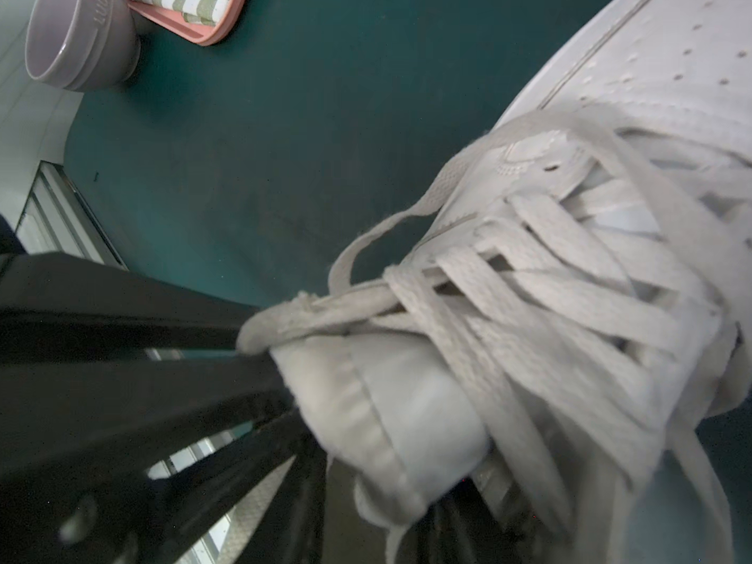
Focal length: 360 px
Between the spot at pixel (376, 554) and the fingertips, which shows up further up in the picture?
The fingertips.
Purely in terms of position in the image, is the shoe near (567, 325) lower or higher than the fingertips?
Higher.
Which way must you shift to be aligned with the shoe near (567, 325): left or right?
Right.
